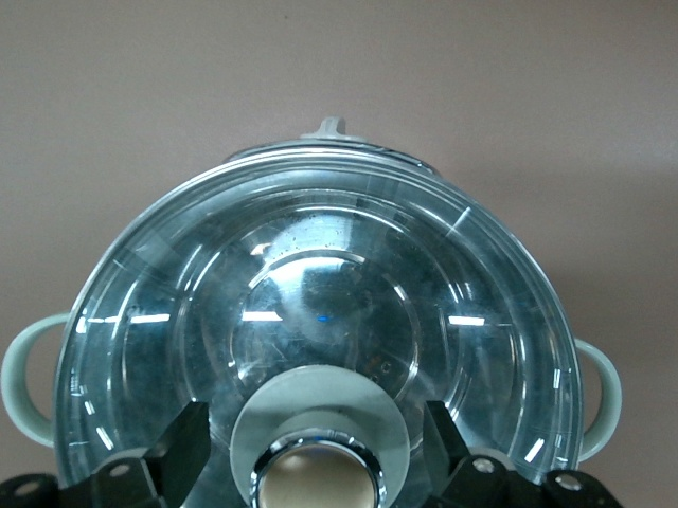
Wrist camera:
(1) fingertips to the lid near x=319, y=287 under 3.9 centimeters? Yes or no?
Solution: No
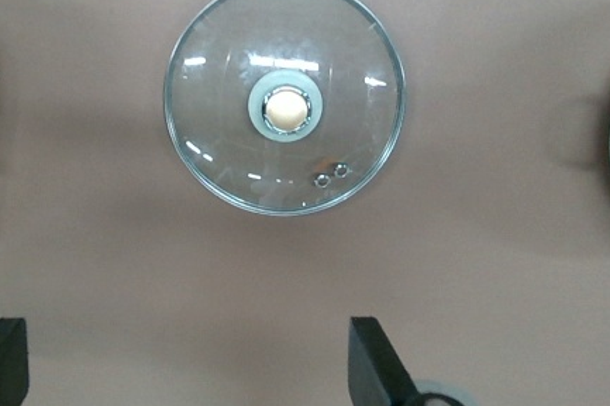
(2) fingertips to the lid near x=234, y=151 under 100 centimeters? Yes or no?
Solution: Yes
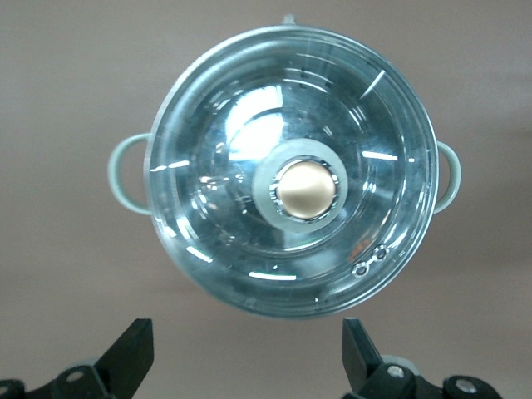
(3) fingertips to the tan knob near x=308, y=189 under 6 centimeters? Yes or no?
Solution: No
